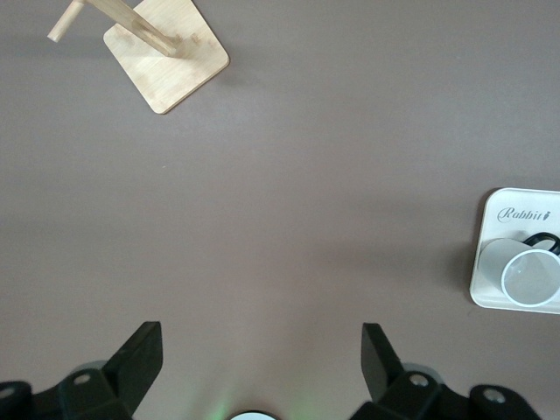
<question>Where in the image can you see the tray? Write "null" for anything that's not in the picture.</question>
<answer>(518, 227)</answer>
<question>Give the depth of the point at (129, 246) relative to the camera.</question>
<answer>About 25.4 inches.</answer>
